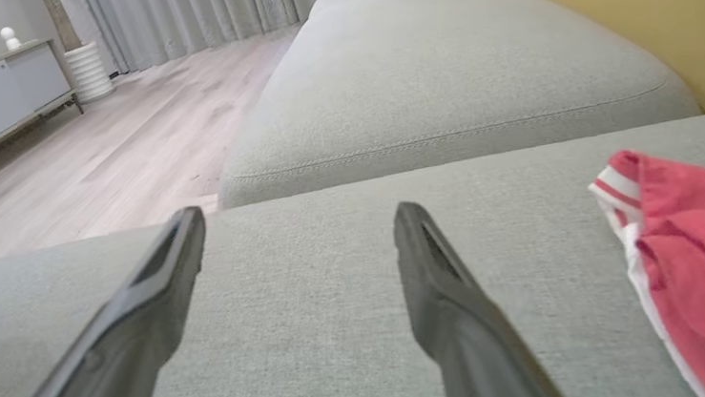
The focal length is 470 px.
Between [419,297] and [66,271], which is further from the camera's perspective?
[66,271]

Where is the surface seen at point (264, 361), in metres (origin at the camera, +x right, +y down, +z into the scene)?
(-0.044, 0.081, 0.232)

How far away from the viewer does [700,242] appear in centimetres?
18.6

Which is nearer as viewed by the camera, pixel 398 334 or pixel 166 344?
pixel 166 344

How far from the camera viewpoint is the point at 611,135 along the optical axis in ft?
1.262

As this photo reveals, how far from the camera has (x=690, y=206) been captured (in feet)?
0.727

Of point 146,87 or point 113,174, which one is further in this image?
point 146,87

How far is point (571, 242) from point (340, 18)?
0.968 meters

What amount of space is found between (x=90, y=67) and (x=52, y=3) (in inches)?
18.39

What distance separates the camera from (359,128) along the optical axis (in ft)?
1.818

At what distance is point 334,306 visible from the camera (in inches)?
10.03

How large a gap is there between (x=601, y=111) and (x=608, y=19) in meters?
0.320

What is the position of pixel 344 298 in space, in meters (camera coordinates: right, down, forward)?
(-0.005, 0.054, 0.258)

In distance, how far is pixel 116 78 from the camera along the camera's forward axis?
11.753 ft

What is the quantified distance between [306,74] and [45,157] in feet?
6.558

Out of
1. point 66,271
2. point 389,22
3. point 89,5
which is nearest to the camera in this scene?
point 66,271

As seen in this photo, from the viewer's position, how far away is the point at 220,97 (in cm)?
221.5

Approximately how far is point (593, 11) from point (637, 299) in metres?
0.710

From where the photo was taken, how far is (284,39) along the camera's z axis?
119.70 inches

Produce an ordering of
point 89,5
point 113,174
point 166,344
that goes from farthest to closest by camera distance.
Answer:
point 89,5 → point 113,174 → point 166,344

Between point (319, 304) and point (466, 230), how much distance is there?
0.100 metres

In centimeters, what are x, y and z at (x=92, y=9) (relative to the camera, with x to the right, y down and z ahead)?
(-206.1, -150.8, 344.2)

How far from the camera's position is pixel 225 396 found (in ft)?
0.716
